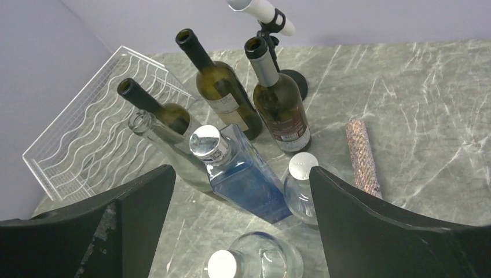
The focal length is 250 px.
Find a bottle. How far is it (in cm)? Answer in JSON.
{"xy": [219, 85], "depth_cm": 43.0}
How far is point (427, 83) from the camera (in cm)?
51.4
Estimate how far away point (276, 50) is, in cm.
69.0
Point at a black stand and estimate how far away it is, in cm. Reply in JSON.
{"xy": [270, 27], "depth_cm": 46.8}
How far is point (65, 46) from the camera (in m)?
0.795
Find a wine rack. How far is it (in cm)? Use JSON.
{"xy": [87, 156], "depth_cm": 74.4}
